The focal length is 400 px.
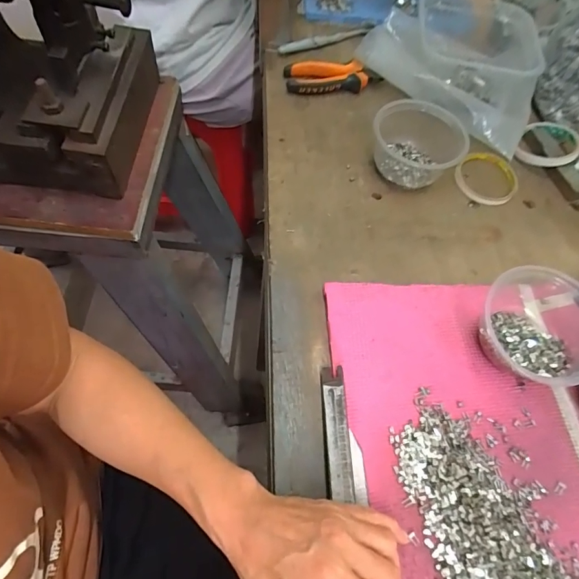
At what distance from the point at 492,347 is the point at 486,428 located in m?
0.076

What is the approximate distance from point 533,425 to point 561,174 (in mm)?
354

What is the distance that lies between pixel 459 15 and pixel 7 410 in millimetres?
823

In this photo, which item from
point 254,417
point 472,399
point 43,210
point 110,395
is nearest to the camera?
point 110,395

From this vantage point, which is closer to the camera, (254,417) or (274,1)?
(274,1)

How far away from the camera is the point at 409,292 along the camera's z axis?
1.442 feet

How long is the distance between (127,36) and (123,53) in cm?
4.3

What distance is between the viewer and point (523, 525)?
1.103 ft

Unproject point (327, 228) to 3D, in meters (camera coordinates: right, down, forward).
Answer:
(0.045, -0.073, 0.480)

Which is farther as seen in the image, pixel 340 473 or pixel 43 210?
pixel 43 210

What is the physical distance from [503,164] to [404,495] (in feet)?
1.480

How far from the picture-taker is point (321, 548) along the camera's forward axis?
0.885ft

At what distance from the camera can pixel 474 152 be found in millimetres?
557

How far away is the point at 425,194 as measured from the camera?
1.686 feet

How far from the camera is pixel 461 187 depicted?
52.8 centimetres

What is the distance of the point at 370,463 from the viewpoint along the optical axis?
1.157 feet

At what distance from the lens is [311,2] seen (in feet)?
2.256

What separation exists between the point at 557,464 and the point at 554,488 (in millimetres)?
23

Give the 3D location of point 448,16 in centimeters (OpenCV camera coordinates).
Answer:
(26.5, -45.4, 66.7)

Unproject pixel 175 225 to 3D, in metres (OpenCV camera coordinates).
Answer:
(-0.366, -0.207, 1.289)

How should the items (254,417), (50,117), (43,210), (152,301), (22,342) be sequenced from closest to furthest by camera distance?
(22,342), (50,117), (43,210), (152,301), (254,417)

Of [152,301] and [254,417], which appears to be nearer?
[152,301]

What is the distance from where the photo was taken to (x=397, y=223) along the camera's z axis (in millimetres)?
494
